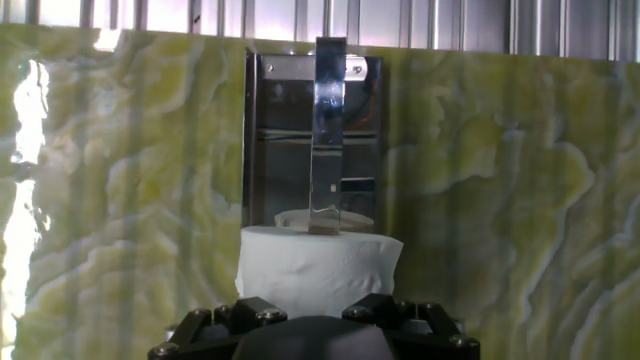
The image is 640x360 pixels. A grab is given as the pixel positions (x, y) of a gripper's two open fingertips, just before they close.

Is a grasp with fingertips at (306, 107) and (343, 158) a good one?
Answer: No

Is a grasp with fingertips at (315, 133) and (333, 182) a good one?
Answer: No

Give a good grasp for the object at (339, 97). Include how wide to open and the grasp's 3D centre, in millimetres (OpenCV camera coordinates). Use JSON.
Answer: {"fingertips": [[293, 131], [356, 135]], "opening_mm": 38, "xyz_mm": [1, -26, 272]}

